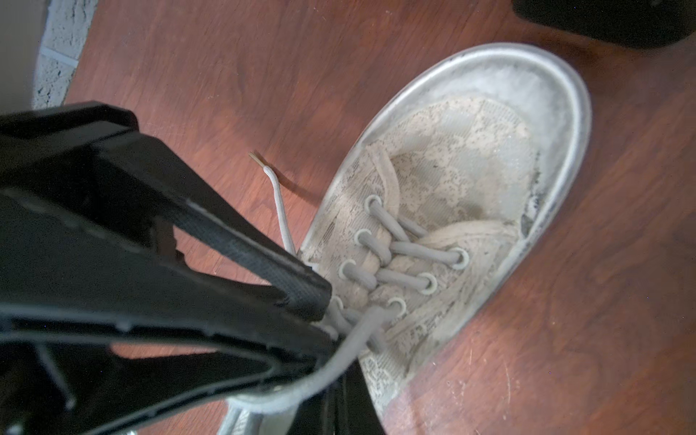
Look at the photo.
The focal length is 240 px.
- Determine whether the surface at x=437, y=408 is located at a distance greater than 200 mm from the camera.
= no
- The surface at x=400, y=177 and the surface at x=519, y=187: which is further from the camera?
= surface at x=400, y=177
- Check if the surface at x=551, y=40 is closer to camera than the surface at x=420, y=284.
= no
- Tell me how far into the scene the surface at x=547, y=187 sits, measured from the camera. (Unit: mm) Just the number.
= 87
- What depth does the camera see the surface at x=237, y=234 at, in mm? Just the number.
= 70
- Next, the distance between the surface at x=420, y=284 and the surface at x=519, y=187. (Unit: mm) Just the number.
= 51
